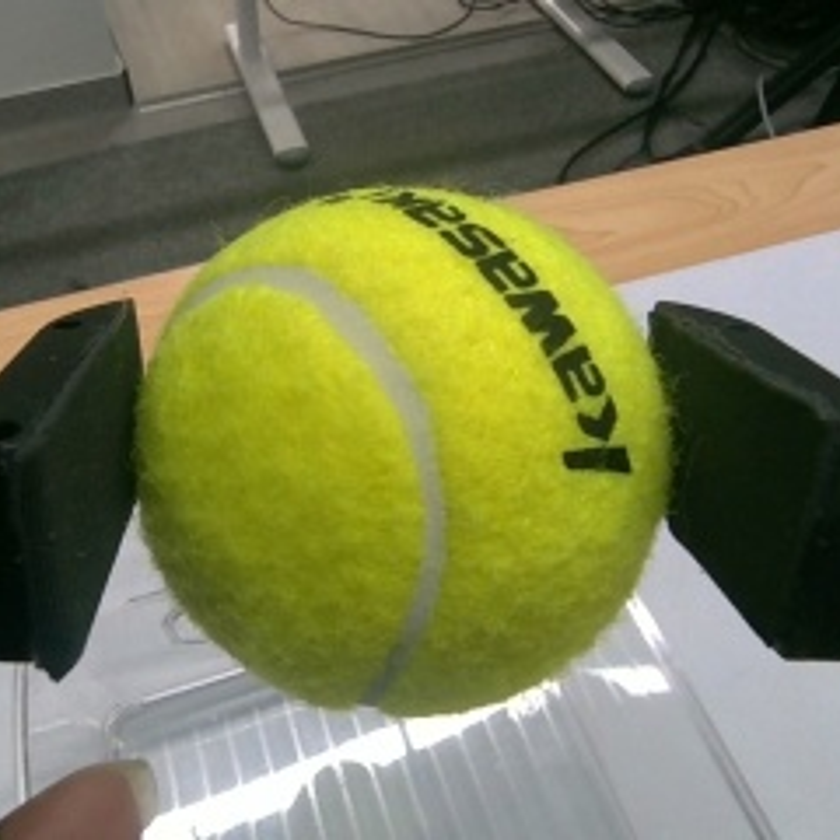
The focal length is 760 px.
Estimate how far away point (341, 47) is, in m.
1.805
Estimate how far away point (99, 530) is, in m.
0.087
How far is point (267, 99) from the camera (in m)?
1.603
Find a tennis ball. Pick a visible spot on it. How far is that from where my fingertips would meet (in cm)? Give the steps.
Where the fingertips would meet: at (376, 387), depth: about 10.8 cm
Tennis ball: at (400, 442), depth: about 6.3 cm
Forward = object depth - fingertip depth = 6.3 - 10.8 = -4.5 cm
Right of the fingertips: about 0.0 cm
Down from the fingertips: about 0.6 cm
Distance = sqrt(forward^2 + right^2 + down^2) = sqrt((-4.5)^2 + 0.0^2 + 0.6^2) = 4.5 cm
